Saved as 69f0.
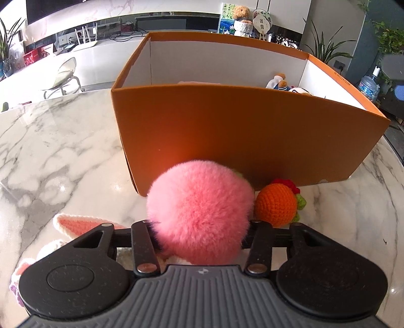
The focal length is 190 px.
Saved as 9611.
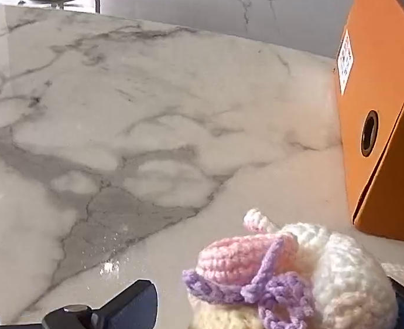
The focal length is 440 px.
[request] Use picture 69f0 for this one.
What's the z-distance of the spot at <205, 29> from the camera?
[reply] It's about 1.21 meters away.
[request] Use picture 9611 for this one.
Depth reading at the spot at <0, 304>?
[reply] About 0.18 meters.
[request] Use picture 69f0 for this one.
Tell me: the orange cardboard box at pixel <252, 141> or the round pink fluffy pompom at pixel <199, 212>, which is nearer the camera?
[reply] Pretty sure it's the round pink fluffy pompom.
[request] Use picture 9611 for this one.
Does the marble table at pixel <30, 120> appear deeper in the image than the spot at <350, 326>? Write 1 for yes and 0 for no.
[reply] 1
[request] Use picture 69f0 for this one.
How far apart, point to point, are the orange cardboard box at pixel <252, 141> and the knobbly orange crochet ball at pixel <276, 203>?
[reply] Close to 0.06 meters.
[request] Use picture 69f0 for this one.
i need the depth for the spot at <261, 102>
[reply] I'd say 0.11 meters.
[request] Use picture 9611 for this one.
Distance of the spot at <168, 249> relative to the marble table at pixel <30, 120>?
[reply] Somewhere around 0.15 meters.
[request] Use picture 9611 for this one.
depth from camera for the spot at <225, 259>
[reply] Approximately 0.12 meters.
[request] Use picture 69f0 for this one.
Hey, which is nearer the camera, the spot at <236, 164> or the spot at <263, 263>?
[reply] The spot at <263, 263> is nearer.
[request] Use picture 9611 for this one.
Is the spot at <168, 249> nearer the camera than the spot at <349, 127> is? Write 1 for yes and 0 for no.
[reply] 1
